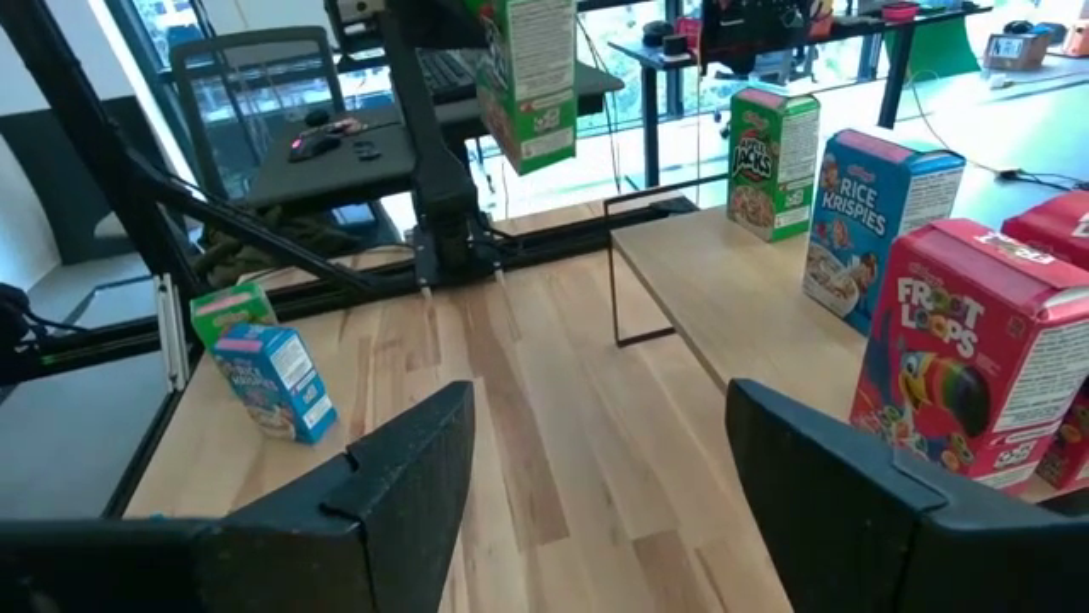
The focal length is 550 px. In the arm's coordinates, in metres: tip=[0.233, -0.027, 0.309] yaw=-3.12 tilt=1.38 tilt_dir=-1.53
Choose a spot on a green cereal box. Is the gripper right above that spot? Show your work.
Green cereal box: at (773, 120)
Going straight down, the gripper lands: below the image
Offset right in the image ≈ 0.164 m
Offset up in the image ≈ 0.382 m
Image right, in the arm's axes = (cos(yaw), sin(yaw)) = (cos(-3.12), sin(-3.12)) = (-1.000, -0.022)
Image up, in the arm's axes = (-sin(yaw), cos(yaw)) = (0.022, -1.000)
Move = offset right × image right + offset up × image up = 0.164 × (-1.000, -0.022) + 0.382 × (0.022, -1.000) = (-0.156, -0.386) m
New position = tip + move = (0.233, -0.027) + (-0.156, -0.386) = (0.077, -0.413) m
Distance to move = √((-0.156)² + (-0.386)²) = 0.416 m
Lined up (within 0.02 m)? 0.416 ≥ 0.02, so no
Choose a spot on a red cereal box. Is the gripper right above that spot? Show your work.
Red cereal box: at (977, 349)
Going straight down, the gripper lands: below the image
Offset right in the image ≈ 0.156 m
Offset up in the image ≈ 0.101 m
Image right, in the arm's axes = (cos(yaw), sin(yaw)) = (cos(-3.12), sin(-3.12)) = (-1.000, -0.022)
Image up, in the arm's axes = (-sin(yaw), cos(yaw)) = (0.022, -1.000)
Move = offset right × image right + offset up × image up = 0.156 × (-1.000, -0.022) + 0.101 × (0.022, -1.000) = (-0.154, -0.104) m
New position = tip + move = (0.233, -0.027) + (-0.154, -0.104) = (0.079, -0.131) m
Distance to move = √((-0.154)² + (-0.104)²) = 0.186 m
Lined up (within 0.02 m)? 0.186 ≥ 0.02, so no
